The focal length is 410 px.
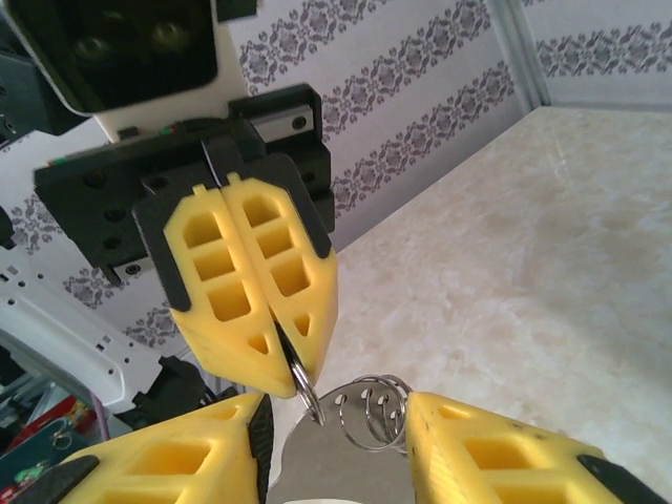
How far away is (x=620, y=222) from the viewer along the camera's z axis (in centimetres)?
46.0

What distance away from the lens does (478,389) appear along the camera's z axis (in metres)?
0.400

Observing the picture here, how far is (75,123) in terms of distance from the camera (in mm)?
213

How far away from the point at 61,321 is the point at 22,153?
37.7cm

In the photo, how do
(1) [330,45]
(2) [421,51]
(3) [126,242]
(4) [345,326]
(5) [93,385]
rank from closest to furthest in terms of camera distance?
(3) [126,242]
(5) [93,385]
(4) [345,326]
(1) [330,45]
(2) [421,51]

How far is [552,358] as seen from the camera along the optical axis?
382 mm

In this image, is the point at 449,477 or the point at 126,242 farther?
the point at 126,242

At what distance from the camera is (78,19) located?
0.092 metres

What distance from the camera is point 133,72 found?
0.110m

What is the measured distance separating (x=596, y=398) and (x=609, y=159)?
1.200ft

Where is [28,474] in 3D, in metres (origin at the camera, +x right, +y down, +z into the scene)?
(-0.516, 0.366, 0.687)

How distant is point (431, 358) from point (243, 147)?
0.381 metres

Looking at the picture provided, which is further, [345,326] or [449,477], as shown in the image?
[345,326]

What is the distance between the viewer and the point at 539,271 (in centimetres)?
47.0

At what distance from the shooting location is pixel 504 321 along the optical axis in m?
0.443

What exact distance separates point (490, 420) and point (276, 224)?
0.081 metres

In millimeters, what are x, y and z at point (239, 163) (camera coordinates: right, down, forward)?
(-31, -30, 134)

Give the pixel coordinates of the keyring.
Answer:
(307, 395)
